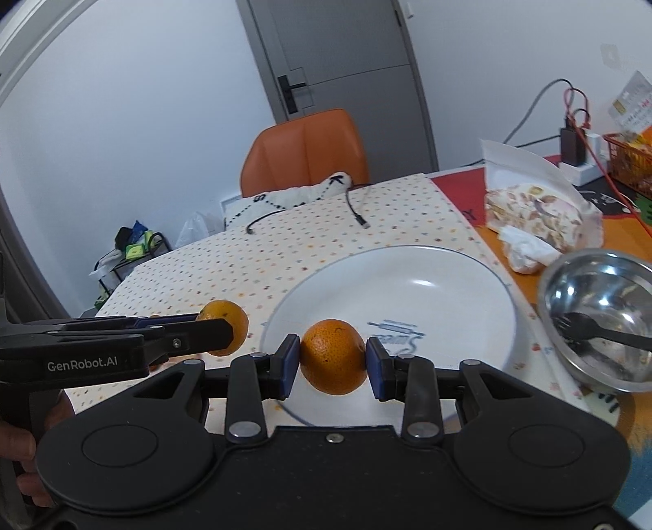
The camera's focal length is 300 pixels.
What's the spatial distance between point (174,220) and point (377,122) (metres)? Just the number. 1.45
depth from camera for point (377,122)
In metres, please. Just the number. 1.63
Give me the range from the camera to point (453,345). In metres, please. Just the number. 0.23
